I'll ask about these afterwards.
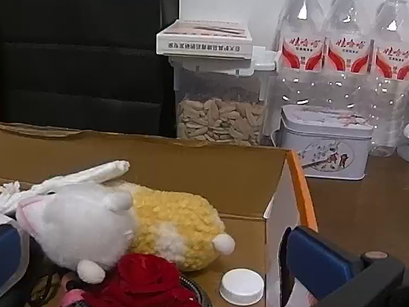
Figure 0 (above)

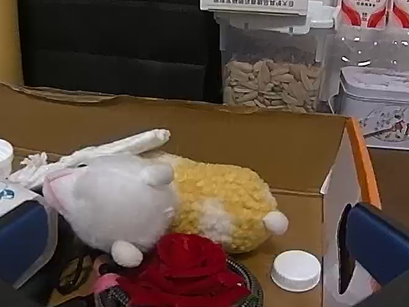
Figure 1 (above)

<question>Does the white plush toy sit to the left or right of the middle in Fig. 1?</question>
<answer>left</answer>
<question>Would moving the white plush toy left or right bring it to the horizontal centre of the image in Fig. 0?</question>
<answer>right</answer>
